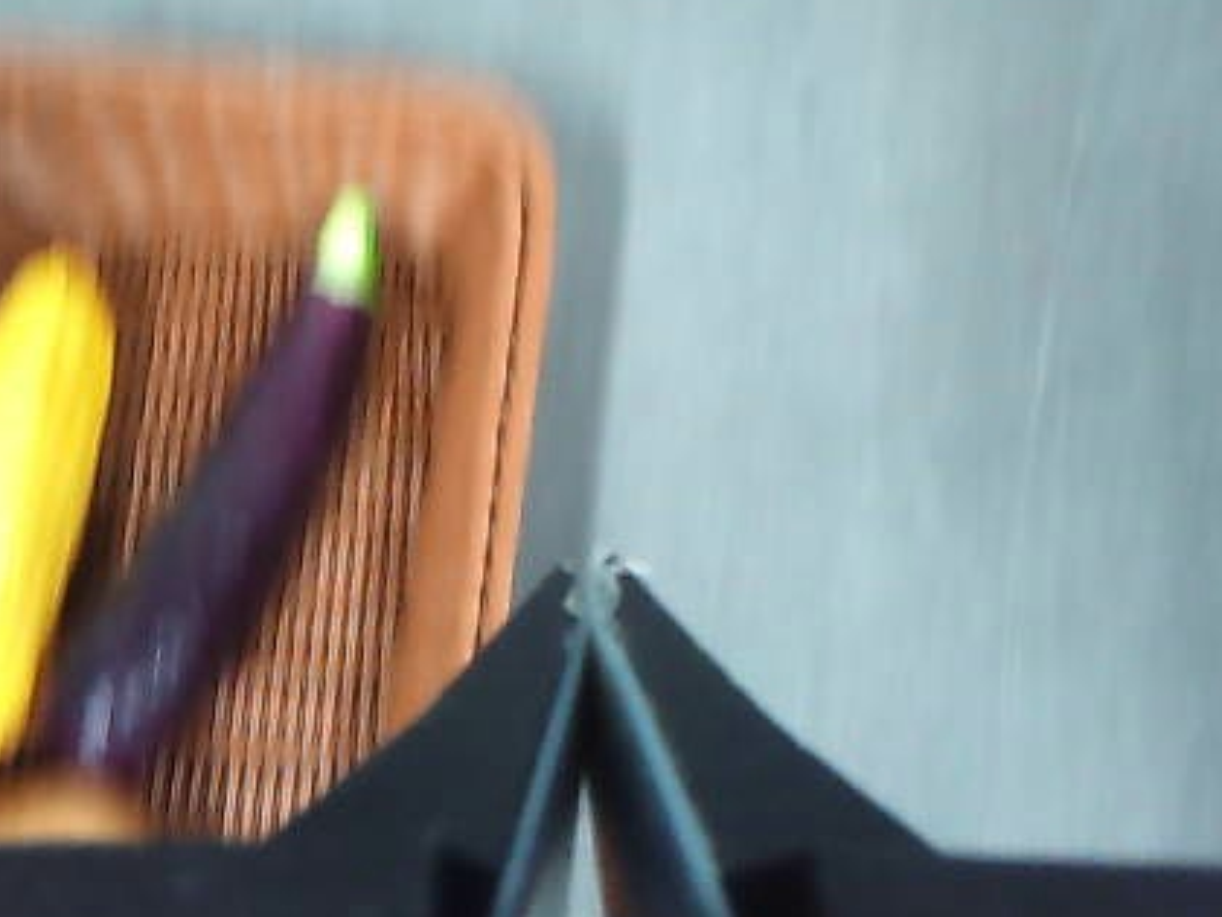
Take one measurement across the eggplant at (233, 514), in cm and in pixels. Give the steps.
Physical size ≈ 15.6 cm
Opposite edges: (84, 766), (377, 274)
Size in pixels = √((377 − 84)² + (766 − 274)²) = 573 px
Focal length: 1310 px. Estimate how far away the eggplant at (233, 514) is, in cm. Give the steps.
Distance from the camera = focal length × physical size ÷ size in pixels = 1310 × 15.6 ÷ 573 = 35.7 cm
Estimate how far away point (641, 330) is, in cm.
43.0
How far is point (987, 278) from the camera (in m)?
0.439
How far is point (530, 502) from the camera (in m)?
0.410
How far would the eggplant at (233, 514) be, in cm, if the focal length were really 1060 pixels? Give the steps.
Distance from the camera = focal length × physical size ÷ size in pixels = 1060 × 15.6 ÷ 573 = 28.9 cm
